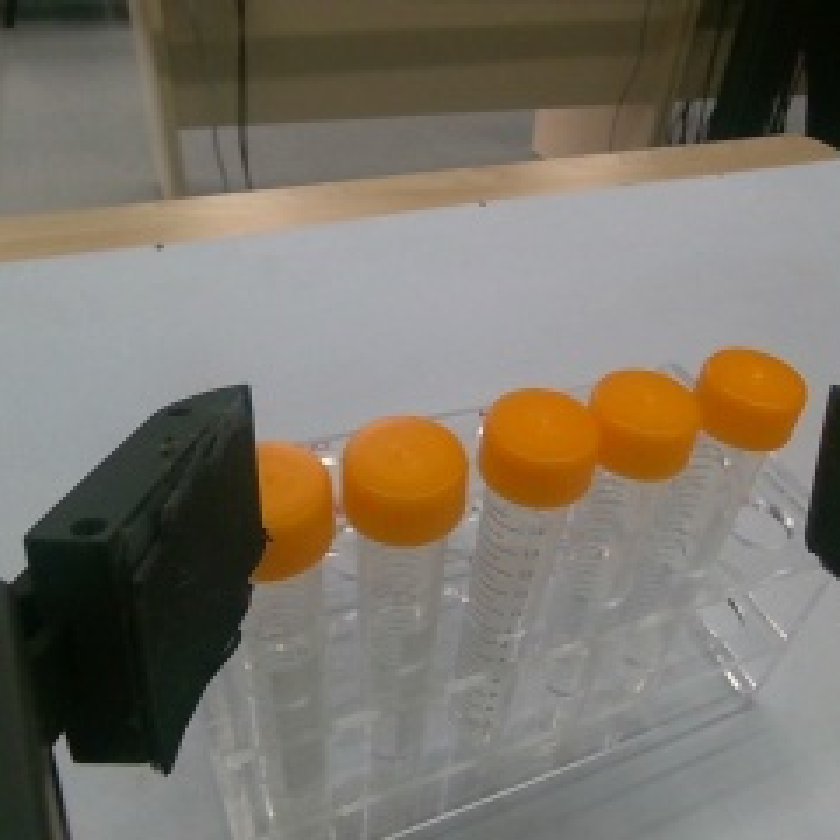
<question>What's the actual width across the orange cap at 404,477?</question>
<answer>around 1.9 centimetres</answer>
